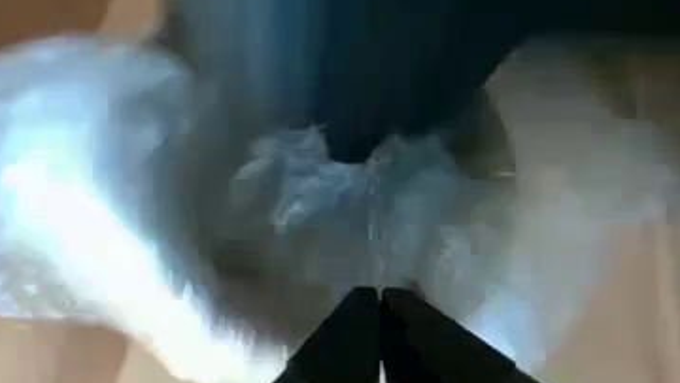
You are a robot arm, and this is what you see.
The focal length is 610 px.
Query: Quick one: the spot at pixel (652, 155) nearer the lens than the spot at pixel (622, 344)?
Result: no
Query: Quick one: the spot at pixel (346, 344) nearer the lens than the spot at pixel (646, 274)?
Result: yes
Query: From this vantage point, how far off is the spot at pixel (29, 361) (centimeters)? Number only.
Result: 21.1
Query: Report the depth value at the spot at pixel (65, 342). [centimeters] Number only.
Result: 21.5
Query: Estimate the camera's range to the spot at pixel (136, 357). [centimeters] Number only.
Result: 21.2
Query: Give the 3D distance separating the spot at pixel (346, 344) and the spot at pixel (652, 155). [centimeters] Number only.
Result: 22.8
